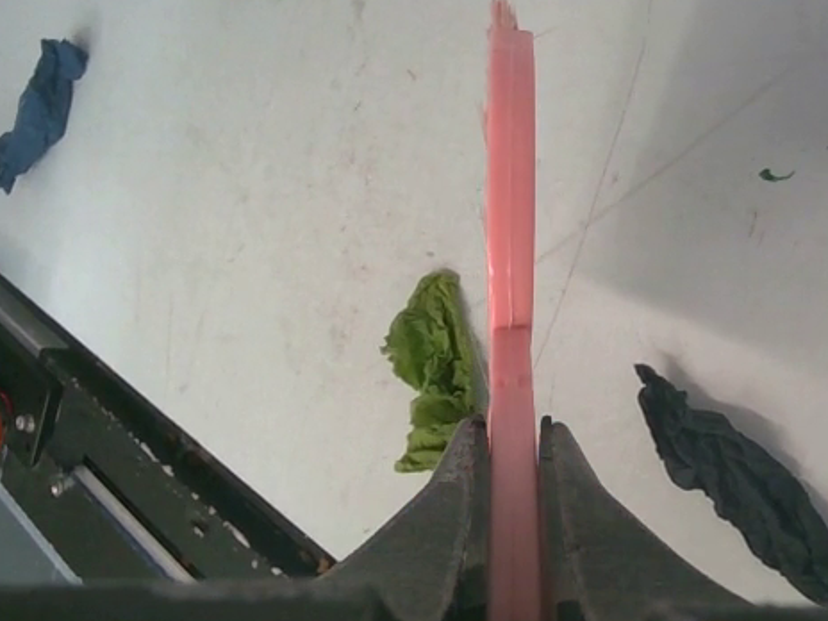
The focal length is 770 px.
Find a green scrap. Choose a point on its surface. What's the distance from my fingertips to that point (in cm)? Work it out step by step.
Where the fingertips would meet: pixel (517, 435), depth ≈ 14.9 cm
Green scrap: pixel (427, 347), depth ≈ 35.7 cm
Forward = object depth - fingertip depth = 35.7 - 14.9 = 20.8 cm
Right of the fingertips ≈ -4.4 cm
Down from the fingertips ≈ -1.7 cm
Straight-line distance = √(forward² + right² + down²) = √(20.8² + (-4.4)² + (-1.7)²) = 21.3 cm
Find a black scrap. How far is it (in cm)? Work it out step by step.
Position in the image: (721, 464)
Opposite edges: (735, 525), (785, 467)
Apparent span = √((785 - 735)² + (525 - 467)²) = 77 px
True span ≈ 2.9 cm
Depth = focal length × true span / apparent span = 770 × 2.9 / 77 = 29.0 cm
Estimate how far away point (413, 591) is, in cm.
7.4
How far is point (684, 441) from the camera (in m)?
0.290
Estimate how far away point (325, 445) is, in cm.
40.6
